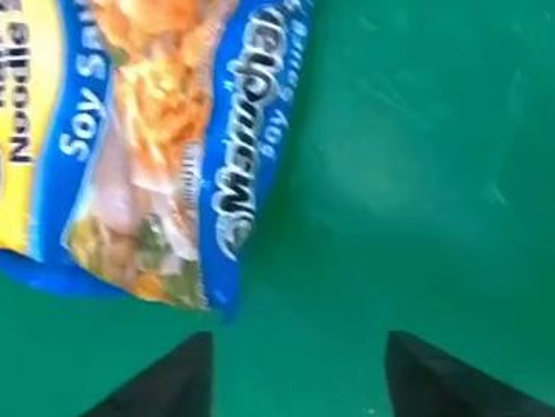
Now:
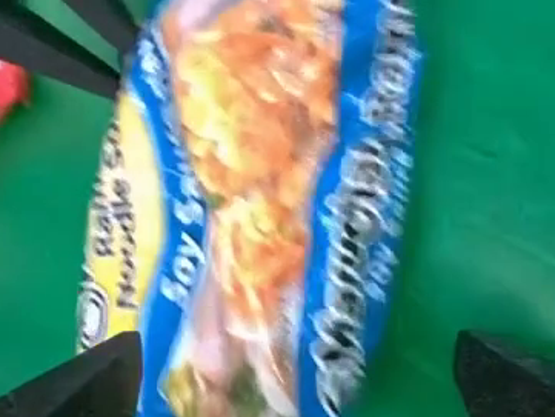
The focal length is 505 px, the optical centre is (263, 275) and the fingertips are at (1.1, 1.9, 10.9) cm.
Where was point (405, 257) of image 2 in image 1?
[294, 119]
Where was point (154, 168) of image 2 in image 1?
[55, 14]
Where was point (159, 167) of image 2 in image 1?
[60, 13]
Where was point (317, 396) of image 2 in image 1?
[216, 239]
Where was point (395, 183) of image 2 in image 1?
[291, 53]
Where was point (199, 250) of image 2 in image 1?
[100, 105]
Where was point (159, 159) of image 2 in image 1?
[59, 4]
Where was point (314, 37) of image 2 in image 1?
out of view
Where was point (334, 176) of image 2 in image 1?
[237, 41]
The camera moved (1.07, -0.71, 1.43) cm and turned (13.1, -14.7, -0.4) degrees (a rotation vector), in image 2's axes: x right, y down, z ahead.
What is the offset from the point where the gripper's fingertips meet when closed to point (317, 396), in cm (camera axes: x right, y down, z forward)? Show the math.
Match in image 1: (216, 239)
Lens distortion: small
Without the rotation = (216, 239) rotated by (-13.1, 14.7, 0.4) degrees = (347, 356)
Disparity in y = 356 - 396 = -40 px
Pixels from centre = 356 - 275 = 81 px
Depth = (focal length * move down - pixels from centre * move ahead) / disparity = (505 * (-0.71) - 81 * 1.43) / (-40) = (-358.55 - 115.83) / (-40) = -474.38 / (-40) = 11.9 cm
Right of the camera = (x - centre x) * depth / focal length = (317 - 263) * 11.9 / 505 = 1.3 cm
Down from the camera = (y - centre y) * depth / focal length = (396 - 275) * 11.9 / 505 = 2.9 cm
From the fingertips = (right, down, depth) - fingertips = (1.3, 2.9, 11.9) - (1.1, 1.9, 10.9) = (0.2, 1.0, 1.0) cm
Between the fingers? maybe
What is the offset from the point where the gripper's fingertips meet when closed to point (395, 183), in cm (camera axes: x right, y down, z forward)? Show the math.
Match in image 1: (291, 53)
Lens distortion: small
Without the rotation = (291, 53) rotated by (-13.1, 14.7, 0.4) degrees = (421, 174)
Disparity in x = 421 - 395 = 26 px
Pixels from centre = 421 - 263 = 158 px
Depth = (focal length * move right - pixels from centre * move ahead) / disparity = (505 * 1.07 - 158 * 1.43) / 26 = (540.35 - 225.94) / 26 = 314.41 / 26 = 12.1 cm
Right of the camera = (x - centre x) * depth / focal length = (395 - 263) * 12.1 / 505 = 3.2 cm
Down from the camera = (y - centre y) * depth / focal length = (183 - 275) * 12.1 / 505 = -2.2 cm
From the fingertips = (right, down, depth) - fingertips = (3.2, -2.2, 12.1) - (1.1, 1.9, 10.9) = (2.1, -4.1, 1.2) cm
Between the fingers? no
